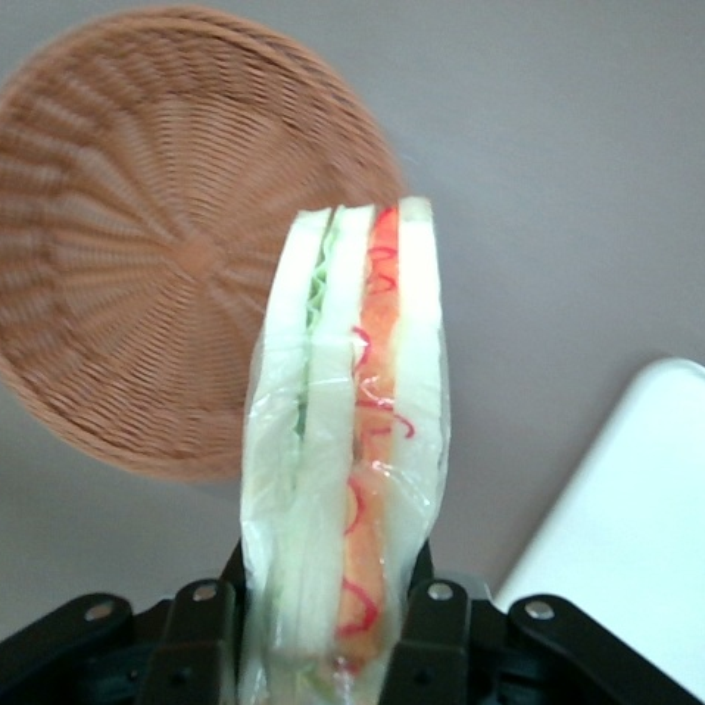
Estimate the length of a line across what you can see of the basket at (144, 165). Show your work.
True size ~ 28.4 cm
Opposite edges: (39, 417), (266, 30)
Apparent size = sqrt((266 - 39)**2 + (417 - 30)**2) = 449 px
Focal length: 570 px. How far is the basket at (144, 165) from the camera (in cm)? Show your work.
Depth = focal length * true size / apparent size = 570 * 28.4 / 449 = 36.1 cm
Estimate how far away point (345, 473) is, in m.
0.135
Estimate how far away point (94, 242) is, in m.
0.401
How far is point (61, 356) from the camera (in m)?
0.399
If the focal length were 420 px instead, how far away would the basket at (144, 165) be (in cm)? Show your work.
Depth = focal length * true size / apparent size = 420 * 28.4 / 449 = 26.6 cm
